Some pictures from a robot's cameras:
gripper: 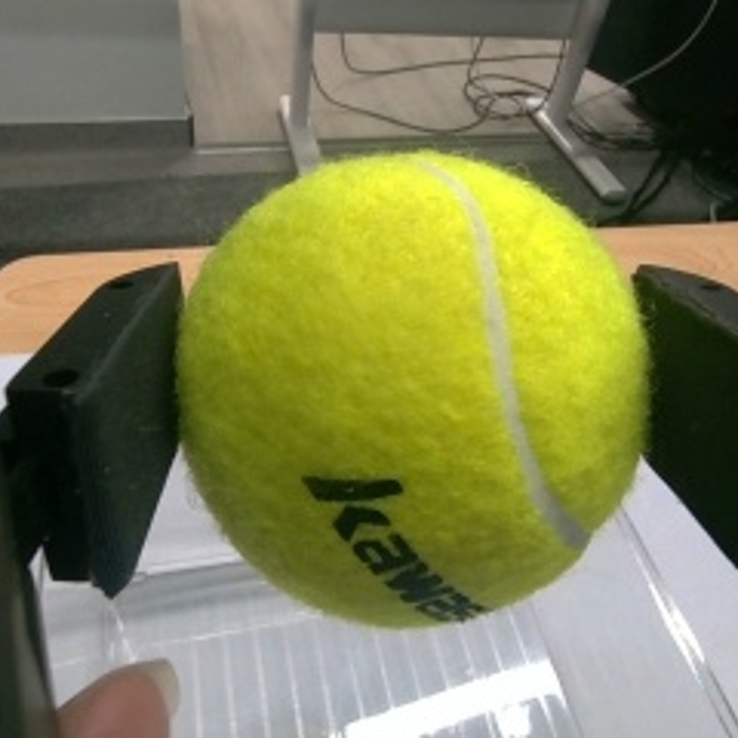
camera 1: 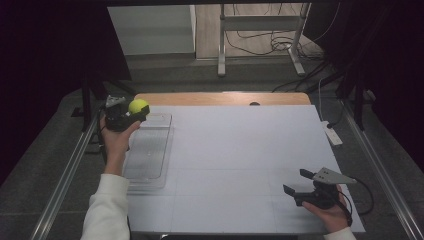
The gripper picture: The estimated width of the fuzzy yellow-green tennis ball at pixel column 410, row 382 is 0.07 m.
